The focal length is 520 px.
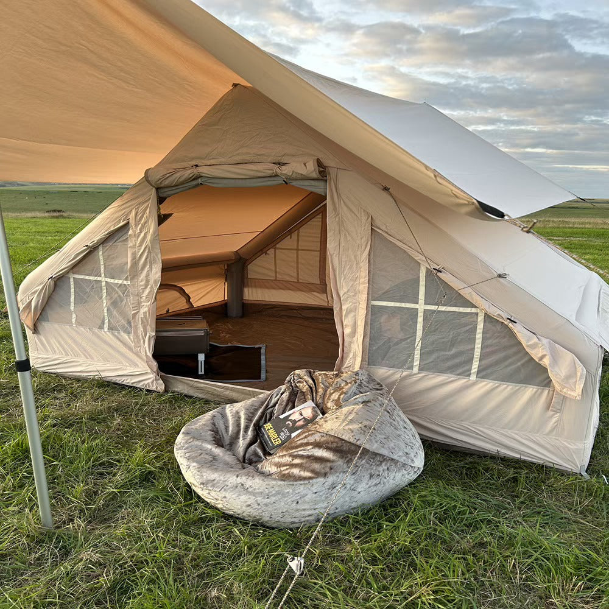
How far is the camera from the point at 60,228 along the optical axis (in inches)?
549

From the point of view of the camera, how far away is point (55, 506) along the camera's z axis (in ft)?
7.32

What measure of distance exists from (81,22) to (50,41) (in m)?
0.19

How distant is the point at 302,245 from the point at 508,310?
311cm

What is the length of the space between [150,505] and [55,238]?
10689 mm

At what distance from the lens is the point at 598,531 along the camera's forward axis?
2.14 metres

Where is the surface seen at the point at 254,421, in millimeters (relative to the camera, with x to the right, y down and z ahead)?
(-259, 604, 2670)

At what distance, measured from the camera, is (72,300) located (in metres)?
3.59

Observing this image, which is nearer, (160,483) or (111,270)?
(160,483)

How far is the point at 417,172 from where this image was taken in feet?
7.23

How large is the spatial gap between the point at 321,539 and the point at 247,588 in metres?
0.35

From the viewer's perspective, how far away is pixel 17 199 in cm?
2730

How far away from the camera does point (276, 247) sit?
18.1 feet

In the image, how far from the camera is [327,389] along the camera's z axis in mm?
2707

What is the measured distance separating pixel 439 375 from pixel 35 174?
3.35 meters

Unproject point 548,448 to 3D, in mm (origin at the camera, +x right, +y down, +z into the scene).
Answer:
(1205, 711, 2561)

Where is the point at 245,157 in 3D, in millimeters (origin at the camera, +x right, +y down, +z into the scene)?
(-352, -871, 3070)

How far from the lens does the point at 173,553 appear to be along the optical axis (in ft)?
6.36

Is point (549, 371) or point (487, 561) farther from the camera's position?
point (549, 371)

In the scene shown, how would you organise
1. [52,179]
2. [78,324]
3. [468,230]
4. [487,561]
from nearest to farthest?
1. [487,561]
2. [468,230]
3. [78,324]
4. [52,179]

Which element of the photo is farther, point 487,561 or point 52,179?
point 52,179

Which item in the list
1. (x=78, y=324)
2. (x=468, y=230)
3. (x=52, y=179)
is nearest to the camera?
(x=468, y=230)

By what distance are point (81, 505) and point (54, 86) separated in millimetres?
2033
